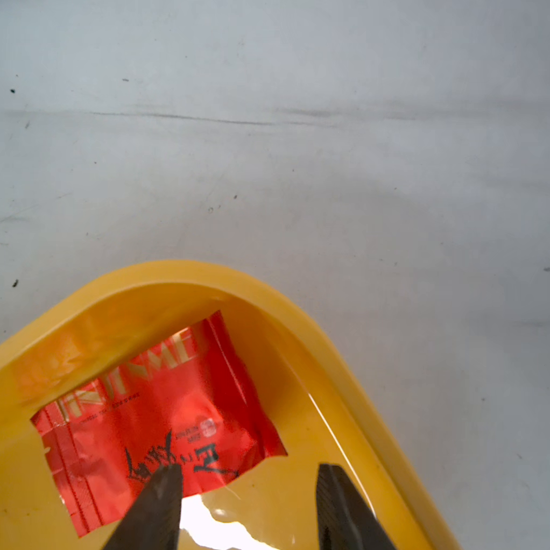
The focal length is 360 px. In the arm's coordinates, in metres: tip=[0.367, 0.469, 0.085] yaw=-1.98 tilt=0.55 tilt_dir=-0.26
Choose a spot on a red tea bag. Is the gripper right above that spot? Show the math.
Red tea bag: pixel (189, 433)
Where the gripper would land: (263, 439)
Error right in the image ~ -0.026 m
Error up in the image ~ 0.002 m
Image right, in the arm's axes = (cos(yaw), sin(yaw)) = (cos(-1.98), sin(-1.98)) = (-0.398, -0.917)
Image up, in the arm's axes = (-sin(yaw), cos(yaw)) = (0.917, -0.398)
Move = error right * image right + error up * image up = -0.026 * (-0.398, -0.917) + 0.002 * (0.917, -0.398) = (0.012, 0.023) m
Goal = tip + move = (0.367, 0.469) + (0.012, 0.023) = (0.379, 0.492) m
Length of the move = sqrt(0.012**2 + 0.023**2) = 0.026 m
Lined up (within 0.02 m)? 0.026 >= 0.02, so no
